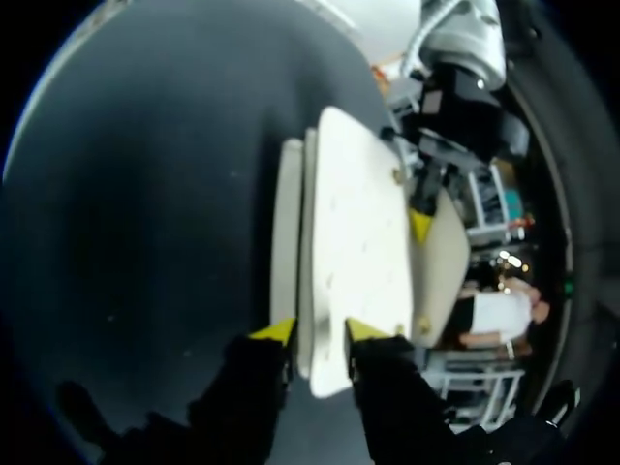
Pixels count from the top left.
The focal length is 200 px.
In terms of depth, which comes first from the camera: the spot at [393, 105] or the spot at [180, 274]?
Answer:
Pretty sure it's the spot at [180, 274].
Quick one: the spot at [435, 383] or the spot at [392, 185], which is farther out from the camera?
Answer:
The more distant is the spot at [435, 383].
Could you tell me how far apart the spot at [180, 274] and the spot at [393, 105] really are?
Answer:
Straight line: 3.83m.
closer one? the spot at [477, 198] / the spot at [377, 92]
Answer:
The nearer one is the spot at [377, 92].
